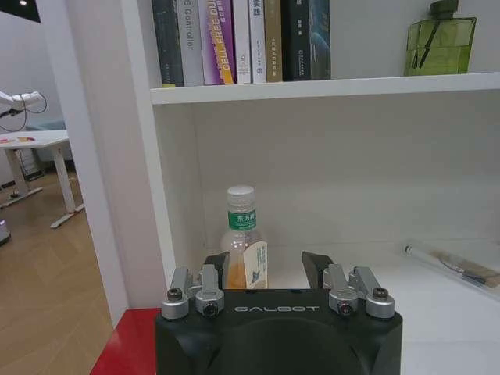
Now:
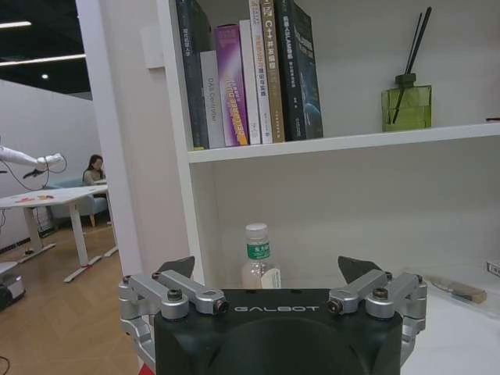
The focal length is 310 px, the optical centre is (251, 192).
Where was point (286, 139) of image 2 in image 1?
[284, 78]
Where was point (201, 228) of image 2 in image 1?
[171, 189]
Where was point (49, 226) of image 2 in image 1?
[36, 169]
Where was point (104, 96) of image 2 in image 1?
[54, 12]
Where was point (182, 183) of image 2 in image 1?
[144, 132]
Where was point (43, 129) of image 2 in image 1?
[21, 63]
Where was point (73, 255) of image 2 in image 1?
[60, 200]
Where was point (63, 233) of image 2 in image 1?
[51, 177]
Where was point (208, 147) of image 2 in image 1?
[182, 84]
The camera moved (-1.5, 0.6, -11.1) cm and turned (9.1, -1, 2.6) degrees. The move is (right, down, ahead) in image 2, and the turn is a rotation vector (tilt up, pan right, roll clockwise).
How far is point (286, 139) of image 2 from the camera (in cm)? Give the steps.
Same point in image 1: (284, 78)
Lens distortion: small
With the camera's turn undone = (284, 78) rotated by (-9.1, 1, -2.6) degrees = (284, 130)
Disparity in y = 130 - 139 = -9 px, too small to triangulate
Depth by eye ~ 54.0 cm
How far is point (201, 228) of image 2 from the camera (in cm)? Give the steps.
Same point in image 1: (171, 189)
Lens distortion: small
With the camera's turn undone = (171, 189) rotated by (-9.1, 1, -2.6) degrees = (177, 242)
Disparity in x = 177 - 201 = -24 px
Pixels from centre = 177 - 251 = -74 px
Depth = (focal length * move right - pixels from centre * move ahead) / disparity = (310 * (-1.5) - (-74) * (-11.1)) / (-24) = (-465 - 821.4) / (-24) = -1286.4 / (-24) = 53.6 cm
